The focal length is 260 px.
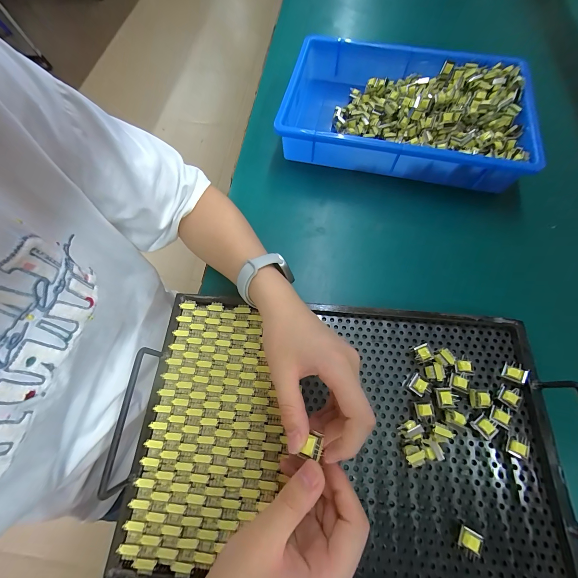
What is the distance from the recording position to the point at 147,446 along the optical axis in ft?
0.863

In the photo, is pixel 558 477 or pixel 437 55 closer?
pixel 558 477

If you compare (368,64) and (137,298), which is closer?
(137,298)

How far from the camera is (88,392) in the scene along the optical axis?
12.62 inches

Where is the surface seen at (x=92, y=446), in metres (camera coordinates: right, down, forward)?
(-0.246, 0.198, 0.323)

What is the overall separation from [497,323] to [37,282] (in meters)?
0.467

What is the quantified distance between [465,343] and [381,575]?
247 mm

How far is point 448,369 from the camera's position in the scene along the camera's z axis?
0.289 m

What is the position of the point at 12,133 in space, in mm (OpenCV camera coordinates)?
(-183, -103, 170)

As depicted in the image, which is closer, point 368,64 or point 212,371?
point 212,371

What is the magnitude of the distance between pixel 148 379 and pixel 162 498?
0.181m

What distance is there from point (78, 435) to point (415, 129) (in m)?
0.624

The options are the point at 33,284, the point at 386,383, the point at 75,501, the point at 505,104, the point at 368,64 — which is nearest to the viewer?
the point at 33,284

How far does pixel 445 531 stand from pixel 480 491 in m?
0.052

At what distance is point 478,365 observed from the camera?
0.992 feet

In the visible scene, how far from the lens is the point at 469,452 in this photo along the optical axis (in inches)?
10.69

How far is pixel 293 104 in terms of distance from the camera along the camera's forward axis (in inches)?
17.12

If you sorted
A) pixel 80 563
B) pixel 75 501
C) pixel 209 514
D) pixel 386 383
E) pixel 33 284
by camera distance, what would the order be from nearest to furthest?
pixel 33 284
pixel 209 514
pixel 386 383
pixel 75 501
pixel 80 563

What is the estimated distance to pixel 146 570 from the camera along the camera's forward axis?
0.228 meters

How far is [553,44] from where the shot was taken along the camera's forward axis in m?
0.770

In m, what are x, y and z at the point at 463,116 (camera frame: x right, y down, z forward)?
(0.264, -0.261, 0.390)

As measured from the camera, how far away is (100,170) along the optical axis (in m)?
0.226

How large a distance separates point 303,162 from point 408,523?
47.6 centimetres
